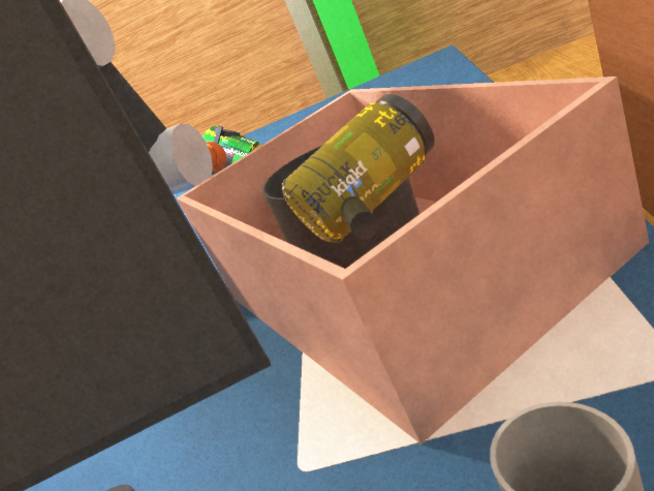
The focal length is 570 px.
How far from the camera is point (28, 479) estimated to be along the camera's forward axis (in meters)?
0.424

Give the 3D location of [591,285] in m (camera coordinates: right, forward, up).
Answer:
(0.239, 0.538, -0.036)

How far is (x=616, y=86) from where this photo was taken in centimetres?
49.6

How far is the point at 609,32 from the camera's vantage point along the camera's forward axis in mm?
1409

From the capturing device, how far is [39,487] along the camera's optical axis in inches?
24.11

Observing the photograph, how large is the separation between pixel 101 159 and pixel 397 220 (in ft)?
1.214

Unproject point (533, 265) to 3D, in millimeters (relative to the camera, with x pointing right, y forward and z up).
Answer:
(172, 491, -16)

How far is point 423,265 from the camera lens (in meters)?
0.428

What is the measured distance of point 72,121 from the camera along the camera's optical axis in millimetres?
337

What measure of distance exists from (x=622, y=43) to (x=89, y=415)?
1402 mm

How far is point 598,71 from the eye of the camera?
2.538 metres

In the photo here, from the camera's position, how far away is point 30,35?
31.5 centimetres

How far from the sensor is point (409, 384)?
0.447m

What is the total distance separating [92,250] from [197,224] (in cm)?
33.8

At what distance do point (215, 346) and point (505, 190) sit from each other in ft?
0.833

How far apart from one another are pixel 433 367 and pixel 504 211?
0.135 m

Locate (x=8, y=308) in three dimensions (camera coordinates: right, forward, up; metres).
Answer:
(-0.216, 0.370, -0.043)

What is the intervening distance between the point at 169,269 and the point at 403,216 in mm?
331
